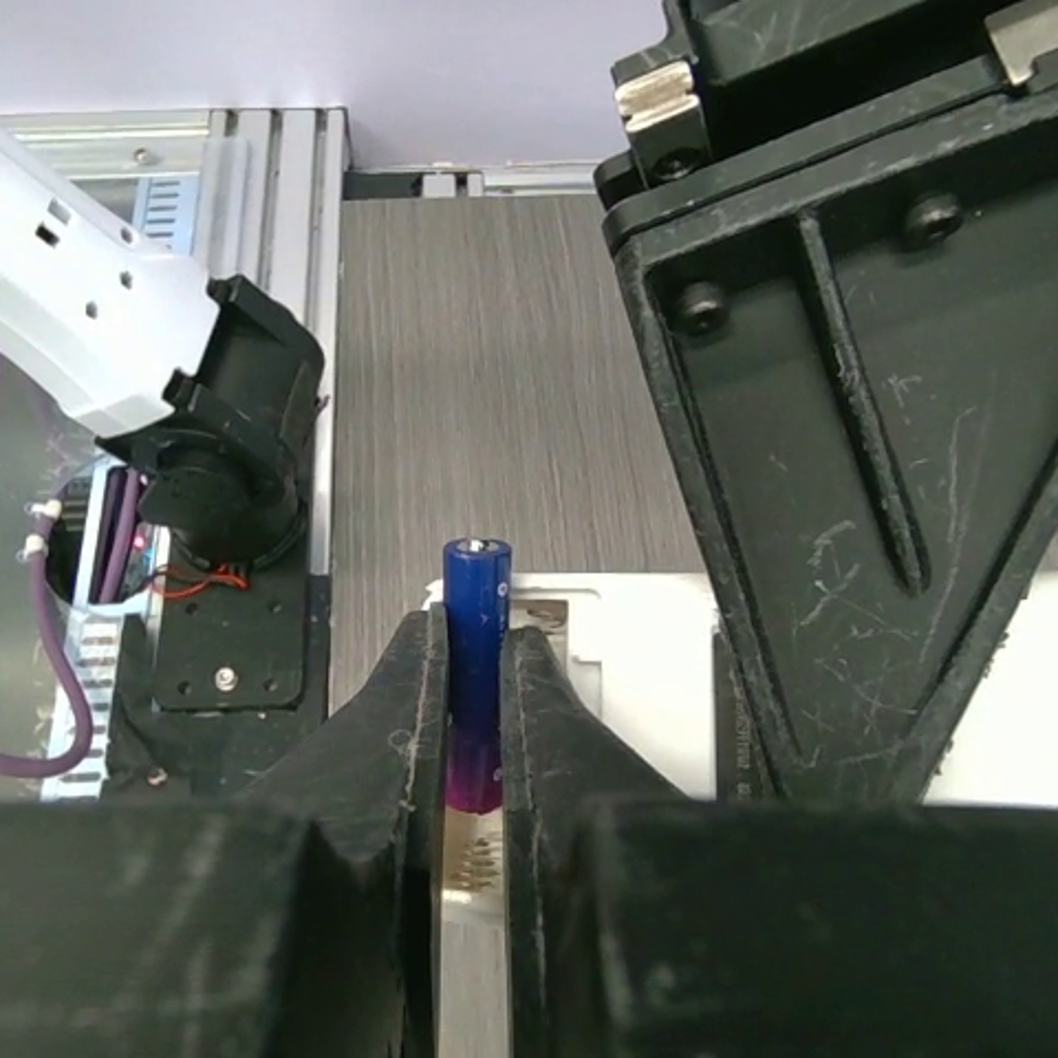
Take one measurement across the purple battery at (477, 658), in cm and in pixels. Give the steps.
Real size ≈ 3.8 cm
Edges: (477, 538), (477, 812)
Size in the image = 812 - 538 = 274 px
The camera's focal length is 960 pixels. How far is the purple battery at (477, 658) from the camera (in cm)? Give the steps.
Distance from the camera = focal length · real size / size in the image = 960 · 3.8 / 274 = 13.3 cm
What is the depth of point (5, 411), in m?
0.527
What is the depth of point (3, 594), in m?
0.476
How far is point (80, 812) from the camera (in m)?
0.034
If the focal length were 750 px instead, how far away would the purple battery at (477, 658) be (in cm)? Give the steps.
Distance from the camera = focal length · real size / size in the image = 750 · 3.8 / 274 = 10.4 cm
